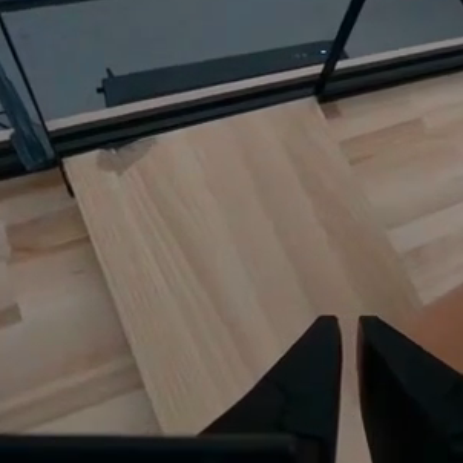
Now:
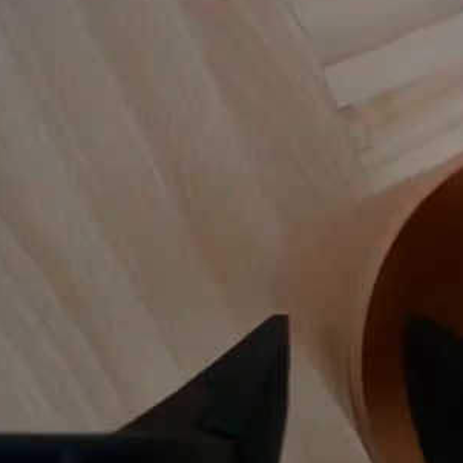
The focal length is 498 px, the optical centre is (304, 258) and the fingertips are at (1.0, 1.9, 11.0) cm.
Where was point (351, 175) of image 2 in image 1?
[407, 292]
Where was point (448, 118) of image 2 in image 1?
[460, 264]
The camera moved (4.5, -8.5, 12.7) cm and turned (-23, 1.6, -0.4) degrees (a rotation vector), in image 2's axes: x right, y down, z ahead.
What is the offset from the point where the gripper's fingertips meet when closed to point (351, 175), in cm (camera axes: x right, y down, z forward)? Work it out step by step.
In image 1: (407, 292)
Lens distortion: small
Without the rotation = (407, 292) rotated by (23, -1.6, 0.4) degrees = (398, 87)
Parallax in y = 87 - 175 = -88 px
Pixels from centre = 87 - 258 = -171 px
Depth = (focal length · move down - pixels from centre · move ahead) / parallax = (498 · (-8.5) - (-171) · 12.7) / (-88) = (-4233 - (-2171.7)) / (-88) = -2061.3 / (-88) = 23.4 cm
Right of the camera = (x - centre x) · depth / focal length = (351 - 304) · 23.4 / 498 = 2.2 cm
Down from the camera = (y - centre y) · depth / focal length = (175 - 258) · 23.4 / 498 = -3.9 cm
Offset = (right, down, depth) - fingertips = (2.2, -3.9, 23.4) - (1.0, 1.9, 11.0) = (1.2, -5.8, 12.4) cm
Is that point where the fingertips would close? no
